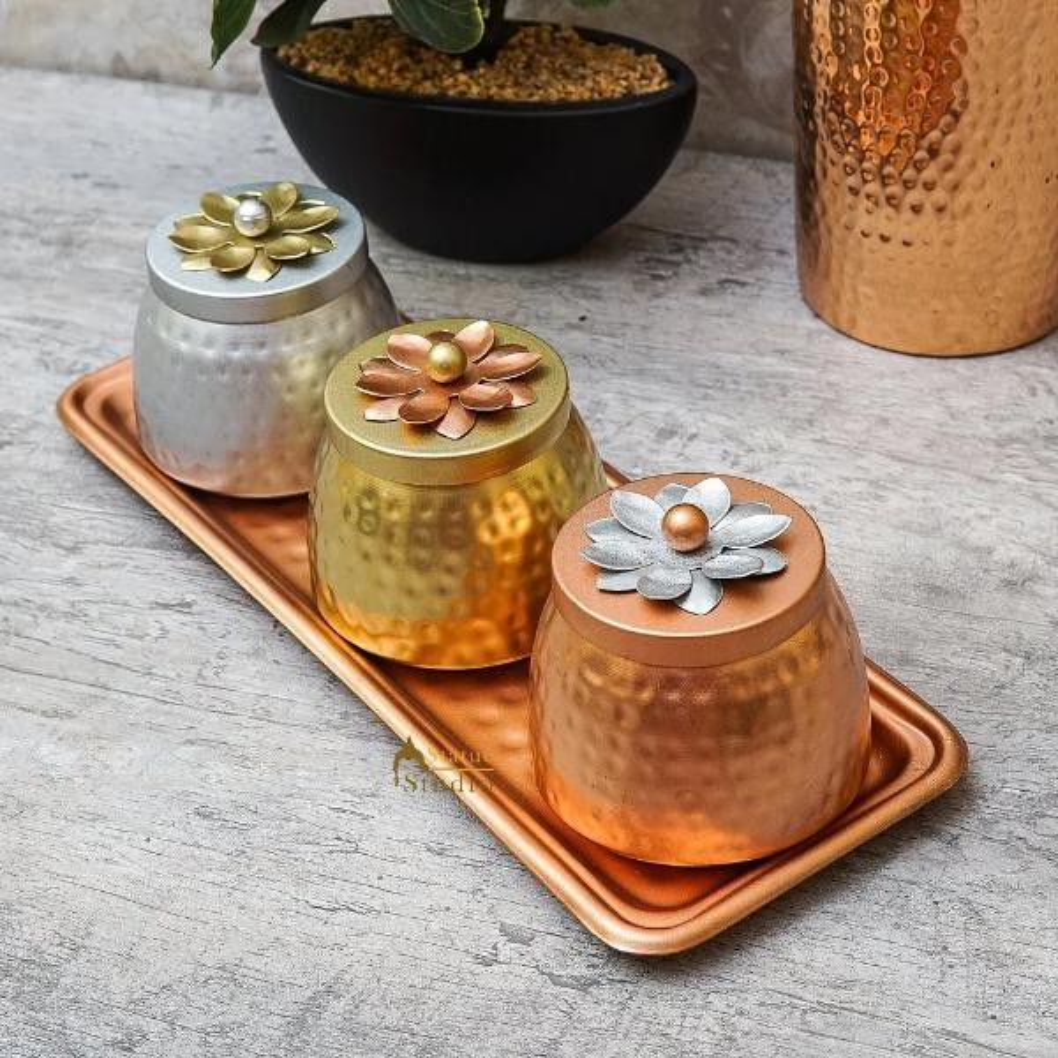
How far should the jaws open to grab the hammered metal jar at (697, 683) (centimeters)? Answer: 9.4
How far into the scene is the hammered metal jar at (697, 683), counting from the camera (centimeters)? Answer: 69.2
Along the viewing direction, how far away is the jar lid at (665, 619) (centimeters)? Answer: 69.2
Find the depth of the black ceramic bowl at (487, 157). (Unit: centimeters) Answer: 96.8
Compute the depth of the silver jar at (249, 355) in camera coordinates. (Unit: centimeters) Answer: 84.1
